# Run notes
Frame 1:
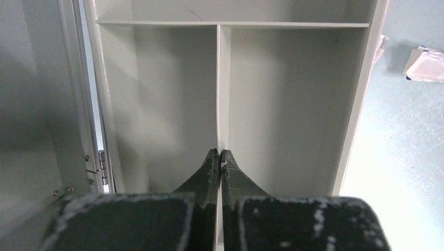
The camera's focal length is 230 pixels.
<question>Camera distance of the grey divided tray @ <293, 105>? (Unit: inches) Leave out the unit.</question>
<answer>6.2</answer>
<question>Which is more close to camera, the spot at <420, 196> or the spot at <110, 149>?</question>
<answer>spot at <110, 149></answer>
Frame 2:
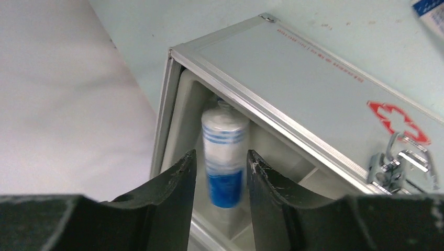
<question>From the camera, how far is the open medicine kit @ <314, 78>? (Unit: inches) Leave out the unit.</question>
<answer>5.4</answer>
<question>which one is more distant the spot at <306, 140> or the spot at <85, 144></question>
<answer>spot at <85, 144></answer>
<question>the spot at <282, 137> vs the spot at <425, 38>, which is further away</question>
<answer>spot at <425, 38></answer>
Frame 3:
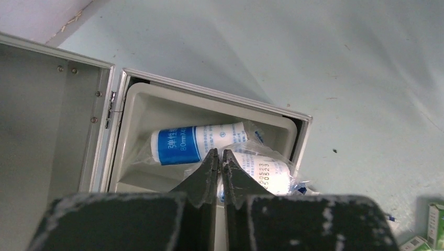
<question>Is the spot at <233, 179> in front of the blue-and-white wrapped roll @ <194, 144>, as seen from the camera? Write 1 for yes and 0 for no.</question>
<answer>1</answer>
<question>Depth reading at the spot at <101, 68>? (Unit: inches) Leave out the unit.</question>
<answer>6.7</answer>
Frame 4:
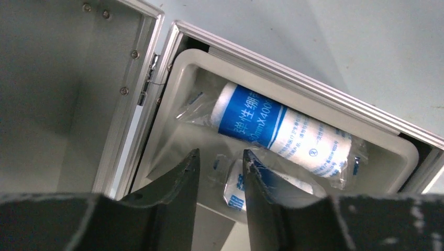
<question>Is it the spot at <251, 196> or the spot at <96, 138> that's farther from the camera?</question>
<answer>spot at <96, 138></answer>
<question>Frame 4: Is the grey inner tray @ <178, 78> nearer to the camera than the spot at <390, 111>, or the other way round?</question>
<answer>grey inner tray @ <178, 78></answer>
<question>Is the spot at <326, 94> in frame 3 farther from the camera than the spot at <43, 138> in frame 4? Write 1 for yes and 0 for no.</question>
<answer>1</answer>
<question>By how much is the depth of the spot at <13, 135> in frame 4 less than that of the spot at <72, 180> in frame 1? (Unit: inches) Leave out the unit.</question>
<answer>2.7</answer>
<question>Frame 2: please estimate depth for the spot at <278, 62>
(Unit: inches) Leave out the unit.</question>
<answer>5.5</answer>
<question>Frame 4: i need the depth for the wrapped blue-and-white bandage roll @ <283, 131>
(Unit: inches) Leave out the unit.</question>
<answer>5.1</answer>
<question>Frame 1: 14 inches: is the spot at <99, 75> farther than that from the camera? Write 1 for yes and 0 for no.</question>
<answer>0</answer>
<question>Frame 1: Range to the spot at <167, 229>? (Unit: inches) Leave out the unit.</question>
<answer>1.2</answer>
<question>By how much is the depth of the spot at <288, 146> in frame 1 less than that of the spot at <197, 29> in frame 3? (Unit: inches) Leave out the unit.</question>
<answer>4.6</answer>
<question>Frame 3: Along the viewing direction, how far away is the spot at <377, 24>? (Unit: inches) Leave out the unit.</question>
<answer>11.2</answer>
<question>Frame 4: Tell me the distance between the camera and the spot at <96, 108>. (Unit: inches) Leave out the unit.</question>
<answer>5.3</answer>
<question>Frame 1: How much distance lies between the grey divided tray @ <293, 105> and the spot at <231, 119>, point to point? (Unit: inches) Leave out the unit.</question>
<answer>1.8</answer>
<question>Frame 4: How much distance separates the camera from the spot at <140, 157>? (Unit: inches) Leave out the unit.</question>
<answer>5.7</answer>
